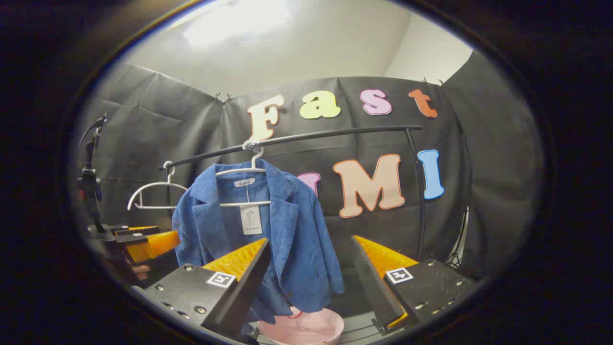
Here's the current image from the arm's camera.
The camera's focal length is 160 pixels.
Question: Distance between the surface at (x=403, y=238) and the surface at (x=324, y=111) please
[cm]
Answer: 91.1 centimetres

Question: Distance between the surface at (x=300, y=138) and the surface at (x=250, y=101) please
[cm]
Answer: 80.5 centimetres

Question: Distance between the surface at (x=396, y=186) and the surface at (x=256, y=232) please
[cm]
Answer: 66.9 centimetres

